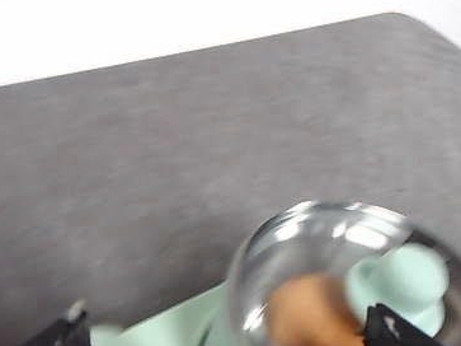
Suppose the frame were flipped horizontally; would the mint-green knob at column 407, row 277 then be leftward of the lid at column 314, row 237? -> yes
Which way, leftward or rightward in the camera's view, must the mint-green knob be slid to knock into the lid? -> leftward
